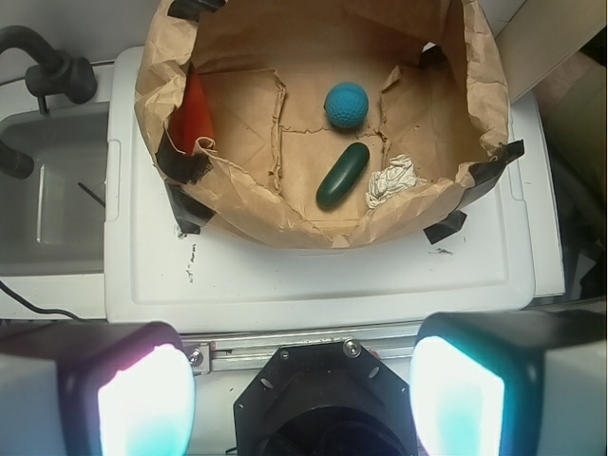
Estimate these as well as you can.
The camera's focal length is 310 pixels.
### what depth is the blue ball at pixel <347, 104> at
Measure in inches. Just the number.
11.0

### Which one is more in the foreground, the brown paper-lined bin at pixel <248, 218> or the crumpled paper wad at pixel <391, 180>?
brown paper-lined bin

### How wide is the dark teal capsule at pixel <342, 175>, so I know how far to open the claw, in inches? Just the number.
1.1

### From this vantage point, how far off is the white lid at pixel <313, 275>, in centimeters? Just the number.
30.0

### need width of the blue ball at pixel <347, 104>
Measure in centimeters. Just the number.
4.0

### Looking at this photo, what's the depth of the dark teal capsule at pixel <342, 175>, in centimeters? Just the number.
29.2

